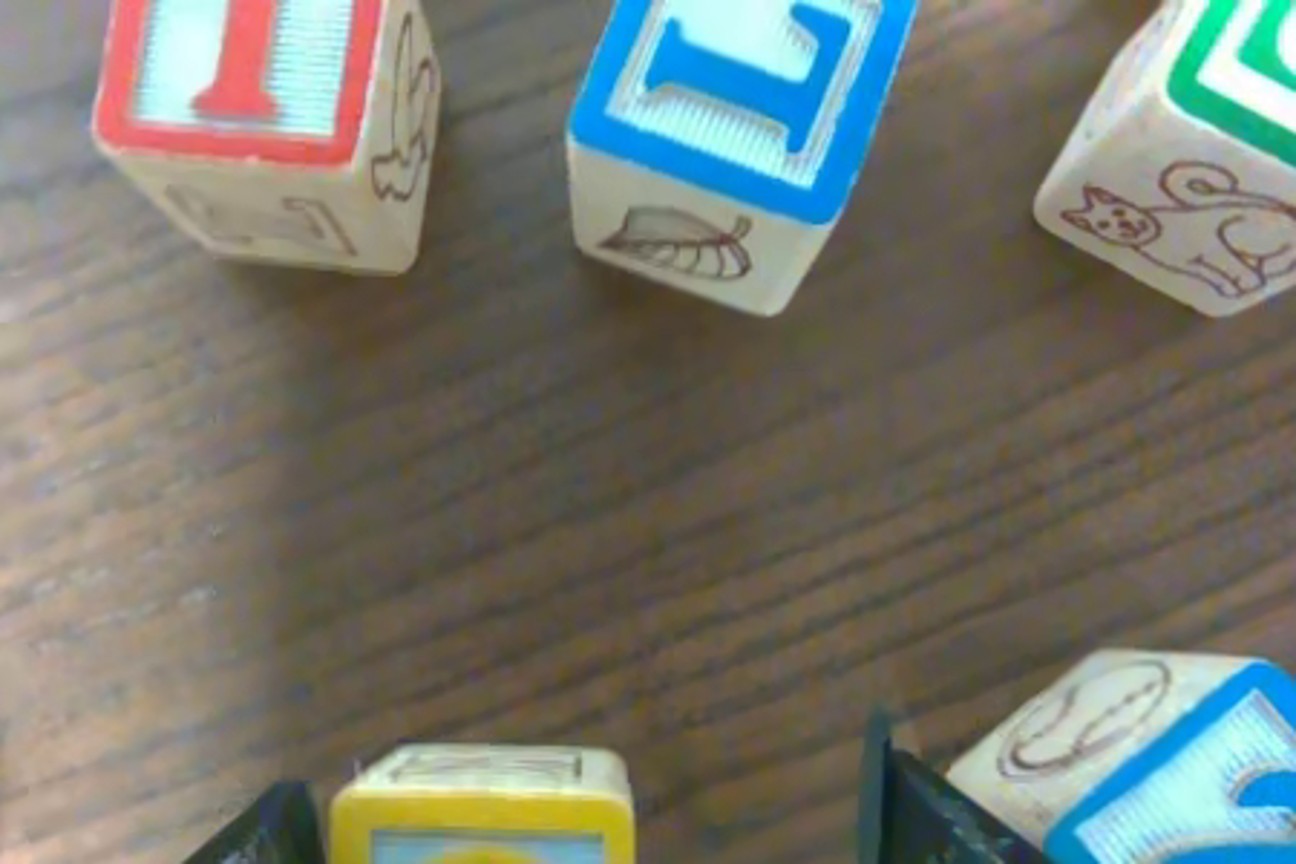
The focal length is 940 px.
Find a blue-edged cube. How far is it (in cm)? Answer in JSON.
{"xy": [732, 99], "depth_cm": 9.7}
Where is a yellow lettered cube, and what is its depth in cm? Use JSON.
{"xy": [482, 830], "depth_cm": 8.8}
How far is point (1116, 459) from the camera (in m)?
0.122
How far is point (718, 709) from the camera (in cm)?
11.9
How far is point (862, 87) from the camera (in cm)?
9.6
